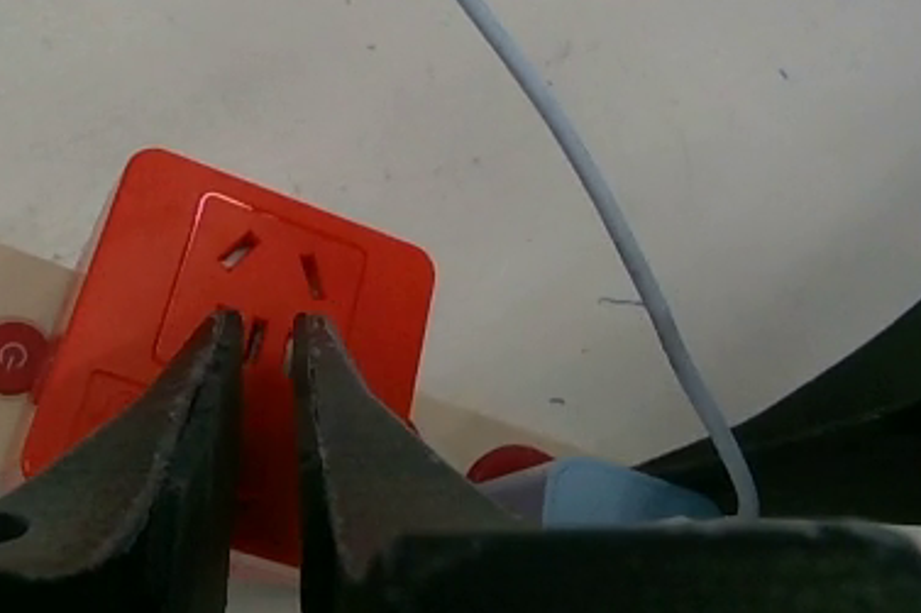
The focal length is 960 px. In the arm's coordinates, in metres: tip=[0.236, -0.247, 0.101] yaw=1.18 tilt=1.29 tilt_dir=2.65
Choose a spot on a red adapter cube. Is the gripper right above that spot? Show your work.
Red adapter cube: pixel (345, 274)
Going straight down, the gripper lands at: (259, 338)
Error right in the picture ≈ 0.015 m
Error up in the picture ≈ 0.013 m
Picture right, in the arm's axes = (cos(yaw), sin(yaw)) = (cos(1.18), sin(1.18)) = (0.381, 0.925)
Picture up, in the arm's axes = (-sin(yaw), cos(yaw)) = (-0.925, 0.381)
Move = error right · picture right + error up · picture up = 0.015 · (0.381, 0.925) + 0.013 · (-0.925, 0.381) = (-0.006, 0.019) m
New position = tip + move = (0.236, -0.247) + (-0.006, 0.019) = (0.230, -0.228) m
Distance to move = √((-0.006)² + 0.019²) = 0.01992 m
Lined up (within 0.02 m)? 0.01992 < 0.02, so yes
